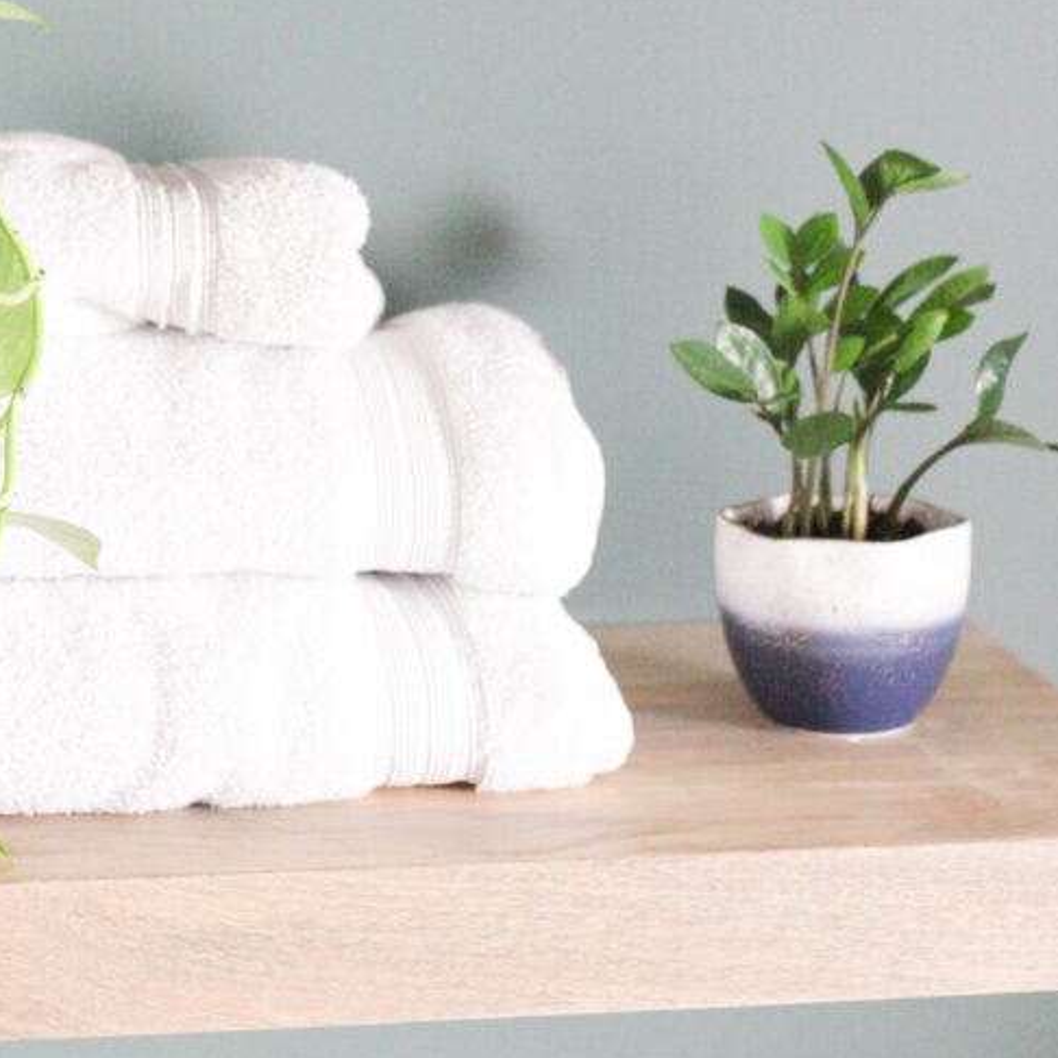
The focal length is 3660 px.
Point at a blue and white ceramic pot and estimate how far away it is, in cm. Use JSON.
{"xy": [841, 619], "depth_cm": 150.2}
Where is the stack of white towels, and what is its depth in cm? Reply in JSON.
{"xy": [207, 512], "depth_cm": 143.1}
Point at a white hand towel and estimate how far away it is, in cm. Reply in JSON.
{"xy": [210, 695], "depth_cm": 141.7}
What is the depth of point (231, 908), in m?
1.36
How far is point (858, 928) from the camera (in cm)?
139.8
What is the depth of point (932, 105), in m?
1.71
